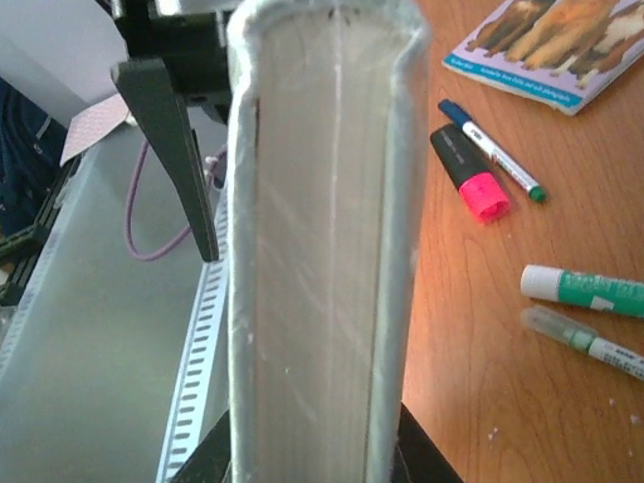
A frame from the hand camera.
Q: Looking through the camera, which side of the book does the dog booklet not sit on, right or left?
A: left
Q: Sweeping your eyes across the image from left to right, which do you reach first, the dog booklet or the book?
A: the book
